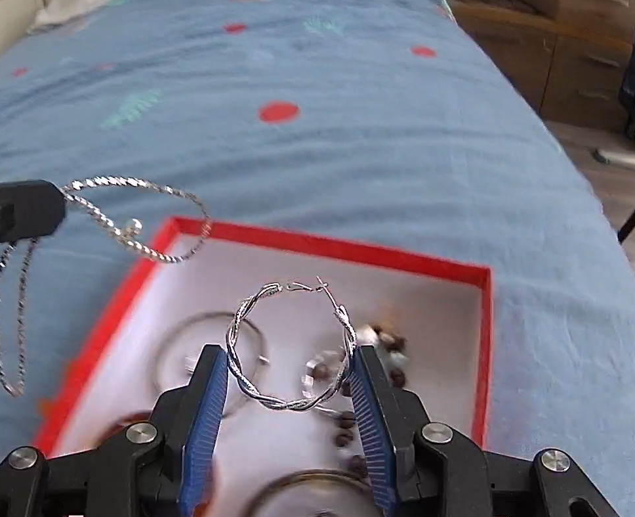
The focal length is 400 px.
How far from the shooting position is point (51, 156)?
1.271 feet

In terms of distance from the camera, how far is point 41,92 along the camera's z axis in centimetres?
54.0

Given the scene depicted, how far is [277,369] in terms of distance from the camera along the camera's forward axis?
0.220m

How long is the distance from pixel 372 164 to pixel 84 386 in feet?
0.907

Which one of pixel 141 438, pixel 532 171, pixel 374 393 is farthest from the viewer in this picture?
pixel 532 171

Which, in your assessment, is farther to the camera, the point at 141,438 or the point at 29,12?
the point at 29,12

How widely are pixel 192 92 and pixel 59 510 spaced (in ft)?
1.648

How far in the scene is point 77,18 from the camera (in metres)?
1.002

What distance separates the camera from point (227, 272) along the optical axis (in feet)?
0.869

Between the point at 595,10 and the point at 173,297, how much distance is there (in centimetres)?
165.7

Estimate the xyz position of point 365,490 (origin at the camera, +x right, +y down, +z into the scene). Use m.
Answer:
(0.024, 0.110, 0.170)

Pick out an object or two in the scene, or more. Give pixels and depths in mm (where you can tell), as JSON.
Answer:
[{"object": "silver chain", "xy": [138, 224]}, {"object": "red box", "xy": [480, 330], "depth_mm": 202}, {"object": "twisted silver hoop", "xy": [288, 349]}]

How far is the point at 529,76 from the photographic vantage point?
1280 mm

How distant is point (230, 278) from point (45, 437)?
154 millimetres

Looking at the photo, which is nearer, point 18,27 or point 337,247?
point 337,247

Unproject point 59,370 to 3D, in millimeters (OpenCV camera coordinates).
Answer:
(-165, 74, 215)

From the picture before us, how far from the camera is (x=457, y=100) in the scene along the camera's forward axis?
1.445ft

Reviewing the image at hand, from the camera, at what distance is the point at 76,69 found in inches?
23.66
